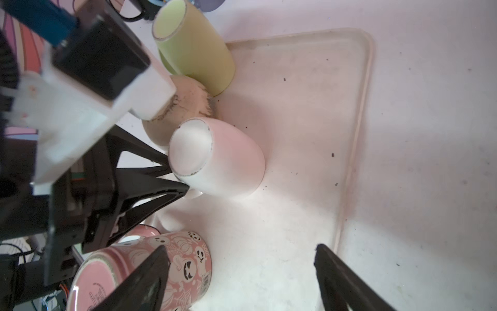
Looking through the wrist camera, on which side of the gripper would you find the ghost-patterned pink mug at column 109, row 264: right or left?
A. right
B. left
B
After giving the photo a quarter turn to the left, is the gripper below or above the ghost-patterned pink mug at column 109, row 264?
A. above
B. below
A
